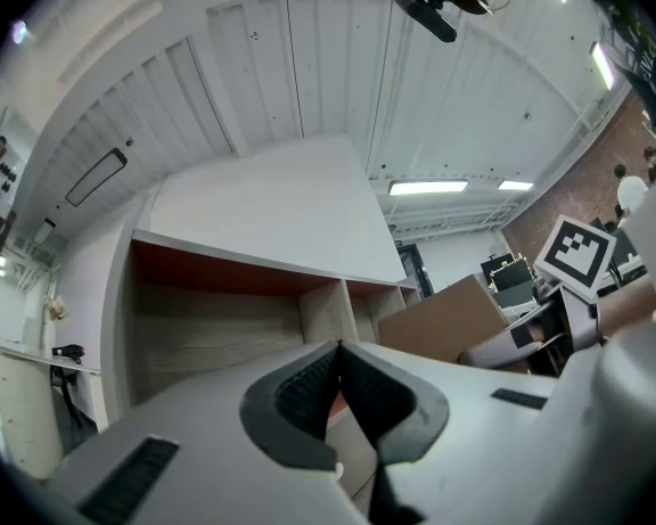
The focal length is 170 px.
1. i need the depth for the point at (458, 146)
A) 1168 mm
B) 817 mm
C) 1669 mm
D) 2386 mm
C)
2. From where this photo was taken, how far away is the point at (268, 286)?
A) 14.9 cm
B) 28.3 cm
B)
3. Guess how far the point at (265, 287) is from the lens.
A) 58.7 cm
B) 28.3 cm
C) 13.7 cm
B)
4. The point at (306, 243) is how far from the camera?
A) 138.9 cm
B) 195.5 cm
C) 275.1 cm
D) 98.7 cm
D)
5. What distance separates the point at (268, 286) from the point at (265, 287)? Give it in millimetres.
5 mm
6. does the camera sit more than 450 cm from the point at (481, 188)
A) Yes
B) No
B)
